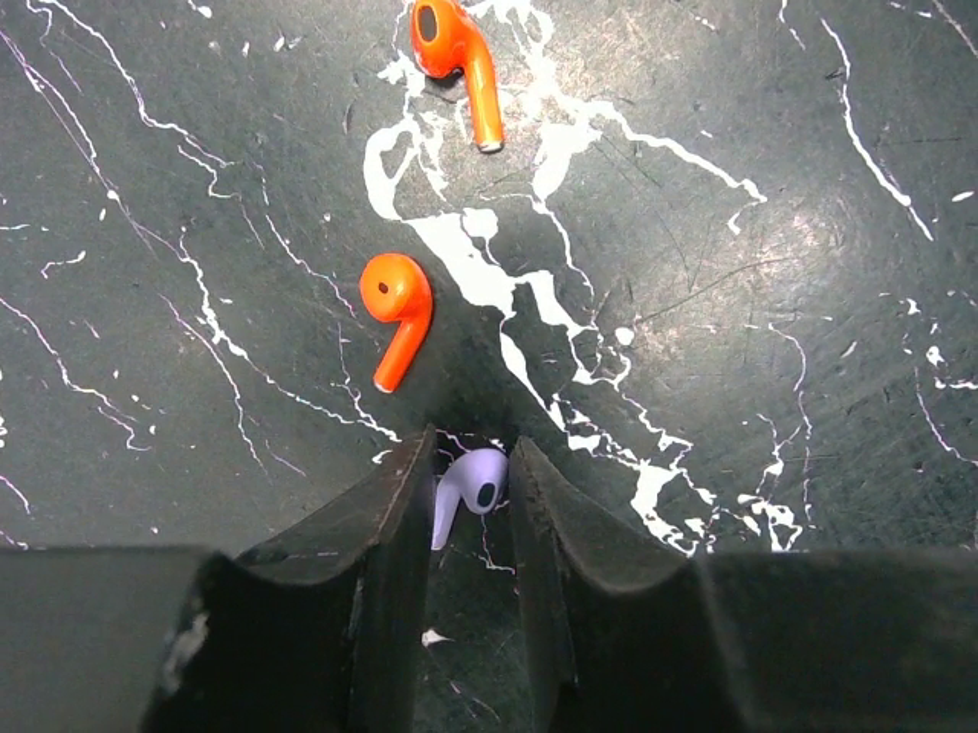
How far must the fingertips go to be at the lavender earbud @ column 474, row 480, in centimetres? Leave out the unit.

0.9

